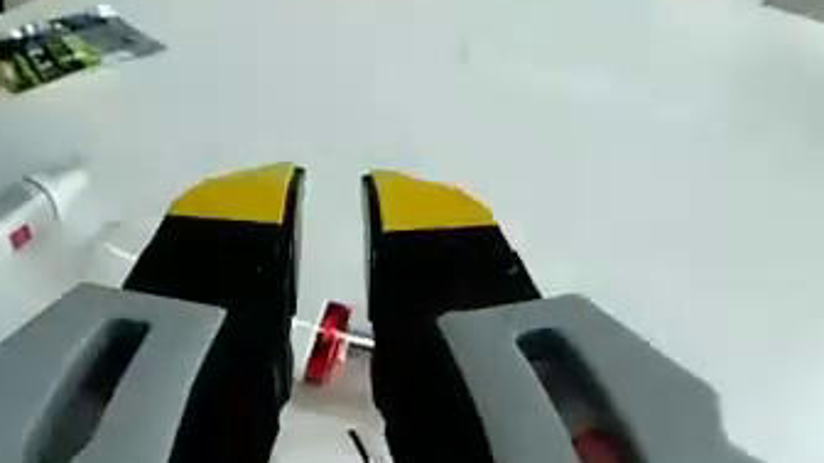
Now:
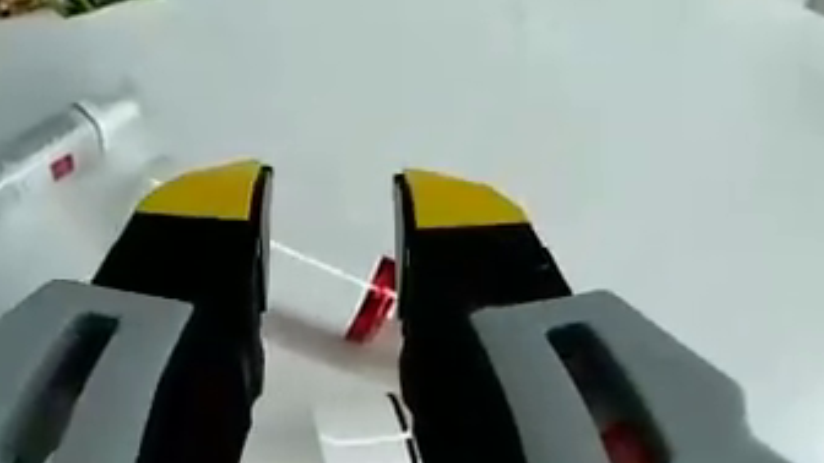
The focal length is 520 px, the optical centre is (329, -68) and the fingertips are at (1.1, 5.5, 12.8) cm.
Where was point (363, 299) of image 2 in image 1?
[313, 343]
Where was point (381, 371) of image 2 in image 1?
[342, 408]
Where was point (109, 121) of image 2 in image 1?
[61, 191]
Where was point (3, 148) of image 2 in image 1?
out of view
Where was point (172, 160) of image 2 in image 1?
[124, 224]
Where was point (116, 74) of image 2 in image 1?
[66, 146]
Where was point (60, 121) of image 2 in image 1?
[15, 193]
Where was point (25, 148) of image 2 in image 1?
out of view
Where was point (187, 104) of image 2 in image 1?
[137, 168]
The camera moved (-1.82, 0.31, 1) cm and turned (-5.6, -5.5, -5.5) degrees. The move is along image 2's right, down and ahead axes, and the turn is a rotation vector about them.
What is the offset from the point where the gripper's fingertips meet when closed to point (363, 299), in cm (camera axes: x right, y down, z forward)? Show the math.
In image 1: (313, 343)
Lens distortion: too large to triangulate
Depth: about 17.9 cm
Right of the camera: about 1.4 cm
Down from the camera: about 15.5 cm
Offset = (right, down, depth) - fingertips = (1.4, 15.5, 17.9) - (1.1, 5.5, 12.8) = (0.3, 10.0, 5.1) cm
Would closing now pinch that exact spot? no
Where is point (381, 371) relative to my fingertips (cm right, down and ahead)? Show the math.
In image 1: (342, 408)
Lens distortion: too large to triangulate
Depth: about 17.0 cm
Right of the camera: about 2.3 cm
Down from the camera: about 19.7 cm
Offset = (right, down, depth) - fingertips = (2.3, 19.7, 17.0) - (1.1, 5.5, 12.8) = (1.2, 14.2, 4.2) cm
Would closing now pinch that exact spot? no
